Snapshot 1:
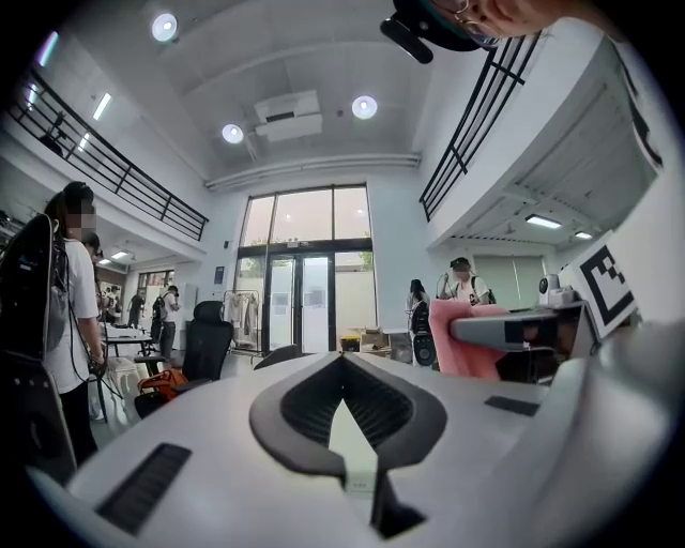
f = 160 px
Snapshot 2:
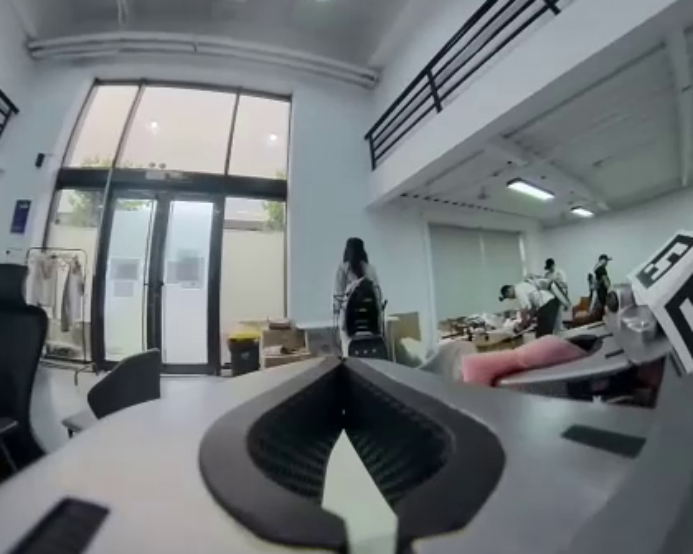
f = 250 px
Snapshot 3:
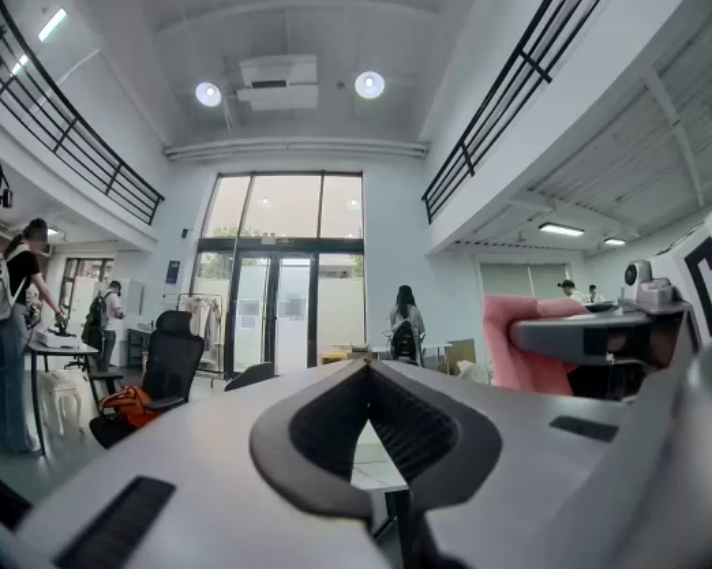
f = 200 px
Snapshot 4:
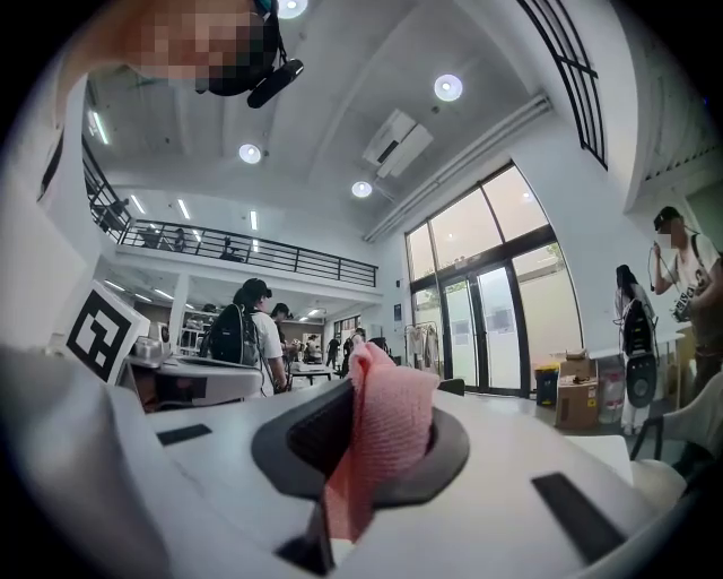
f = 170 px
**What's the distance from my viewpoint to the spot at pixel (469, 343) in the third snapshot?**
3.67m

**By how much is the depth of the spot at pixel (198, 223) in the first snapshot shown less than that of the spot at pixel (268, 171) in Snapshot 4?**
0.54m

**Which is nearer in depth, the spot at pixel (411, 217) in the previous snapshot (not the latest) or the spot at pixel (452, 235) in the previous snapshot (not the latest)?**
the spot at pixel (452, 235) in the previous snapshot (not the latest)

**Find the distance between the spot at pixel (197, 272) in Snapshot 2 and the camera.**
3.01m

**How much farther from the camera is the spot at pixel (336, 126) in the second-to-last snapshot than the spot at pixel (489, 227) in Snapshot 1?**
1.30m

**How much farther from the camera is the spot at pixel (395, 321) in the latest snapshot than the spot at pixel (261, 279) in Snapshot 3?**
0.82m

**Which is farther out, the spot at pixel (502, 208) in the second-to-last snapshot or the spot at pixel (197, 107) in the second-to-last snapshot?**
the spot at pixel (197, 107) in the second-to-last snapshot

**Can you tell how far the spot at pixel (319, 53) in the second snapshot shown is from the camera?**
3.32m

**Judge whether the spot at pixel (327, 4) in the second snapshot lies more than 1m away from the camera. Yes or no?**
yes

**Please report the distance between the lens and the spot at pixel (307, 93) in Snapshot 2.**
3.47m

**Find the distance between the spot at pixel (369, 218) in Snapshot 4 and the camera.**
6.04m

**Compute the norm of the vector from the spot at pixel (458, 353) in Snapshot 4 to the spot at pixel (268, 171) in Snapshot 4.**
7.03m

